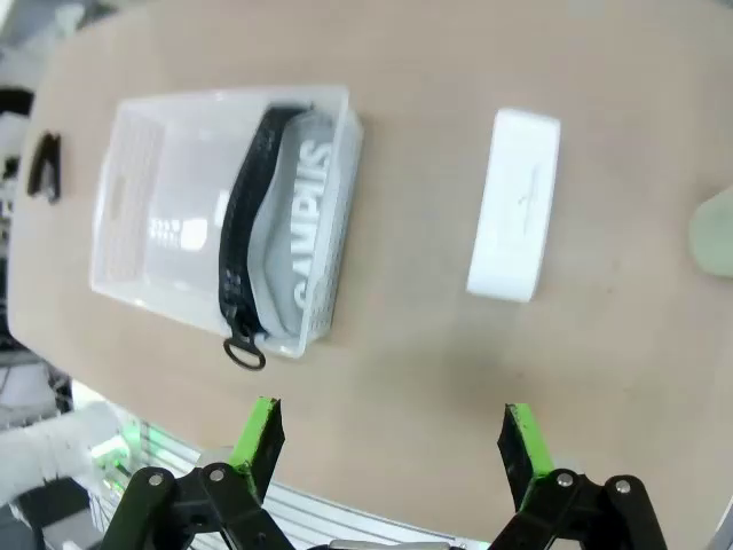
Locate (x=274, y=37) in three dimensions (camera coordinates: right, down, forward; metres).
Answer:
(-0.101, -0.297, 0.428)

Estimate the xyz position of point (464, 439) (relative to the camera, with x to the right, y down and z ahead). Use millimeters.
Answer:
(99, 142, 367)

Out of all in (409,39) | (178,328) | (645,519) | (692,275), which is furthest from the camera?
(178,328)

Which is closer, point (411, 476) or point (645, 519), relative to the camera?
point (645, 519)

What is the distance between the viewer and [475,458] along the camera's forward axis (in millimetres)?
363

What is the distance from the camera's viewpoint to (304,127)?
332 millimetres

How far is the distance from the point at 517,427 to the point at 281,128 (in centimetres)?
29.4

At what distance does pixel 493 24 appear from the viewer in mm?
325

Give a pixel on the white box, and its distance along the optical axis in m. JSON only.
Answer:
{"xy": [515, 206], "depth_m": 0.283}

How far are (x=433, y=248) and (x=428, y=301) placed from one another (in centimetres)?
4.9

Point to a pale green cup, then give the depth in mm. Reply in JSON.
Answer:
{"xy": [712, 233], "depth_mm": 261}

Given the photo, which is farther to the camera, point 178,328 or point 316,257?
point 178,328

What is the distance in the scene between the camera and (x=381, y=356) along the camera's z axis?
0.399 meters

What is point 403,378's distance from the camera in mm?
390

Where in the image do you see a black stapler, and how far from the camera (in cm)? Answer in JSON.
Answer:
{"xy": [46, 169], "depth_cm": 62.3}

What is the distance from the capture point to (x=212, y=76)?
47.2cm

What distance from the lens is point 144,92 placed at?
1.750ft

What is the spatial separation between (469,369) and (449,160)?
0.188 meters

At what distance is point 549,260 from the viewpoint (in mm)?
328

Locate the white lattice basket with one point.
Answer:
[129,172]

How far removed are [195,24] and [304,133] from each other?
346 mm
